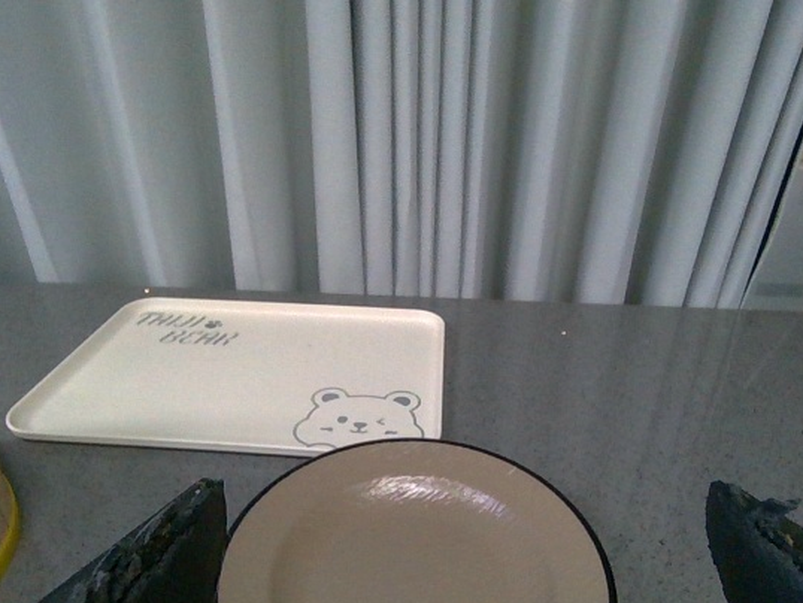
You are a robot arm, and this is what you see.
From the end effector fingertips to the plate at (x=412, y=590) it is 0.284 meters.
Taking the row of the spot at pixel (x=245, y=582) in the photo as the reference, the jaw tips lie above it.
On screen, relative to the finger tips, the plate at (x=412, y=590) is lower.
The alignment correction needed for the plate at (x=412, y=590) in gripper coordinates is 0.004 meters to the left and 0.229 meters down.
